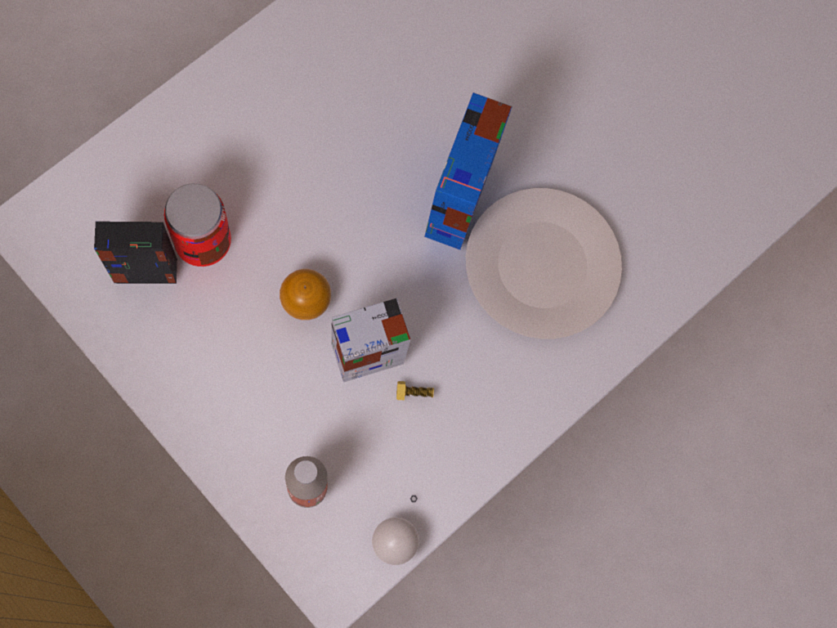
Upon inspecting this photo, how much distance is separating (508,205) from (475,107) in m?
0.22

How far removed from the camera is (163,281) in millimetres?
1890

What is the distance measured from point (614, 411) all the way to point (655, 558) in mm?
329

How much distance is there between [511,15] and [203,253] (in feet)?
2.11

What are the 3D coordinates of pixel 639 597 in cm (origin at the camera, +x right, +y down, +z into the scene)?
(47.5, 60.9, 273.2)

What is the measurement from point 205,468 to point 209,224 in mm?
353

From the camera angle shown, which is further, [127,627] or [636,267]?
[127,627]

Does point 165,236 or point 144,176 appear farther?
point 144,176

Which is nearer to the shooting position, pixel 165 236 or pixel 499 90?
pixel 165 236

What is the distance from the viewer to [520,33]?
2047 millimetres

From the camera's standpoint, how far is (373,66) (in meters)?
2.02

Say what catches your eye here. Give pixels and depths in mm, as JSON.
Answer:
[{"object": "jar", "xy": [198, 225], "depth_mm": 1779}, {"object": "box", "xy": [467, 170], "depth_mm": 1758}]

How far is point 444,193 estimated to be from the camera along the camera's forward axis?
5.736 feet

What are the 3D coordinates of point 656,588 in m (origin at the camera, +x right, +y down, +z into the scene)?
(0.513, 0.591, 2.739)

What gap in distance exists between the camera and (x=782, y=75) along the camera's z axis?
6.766 ft

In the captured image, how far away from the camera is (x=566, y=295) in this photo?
1938 mm

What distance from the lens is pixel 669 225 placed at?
6.506 feet

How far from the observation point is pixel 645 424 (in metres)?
2.83
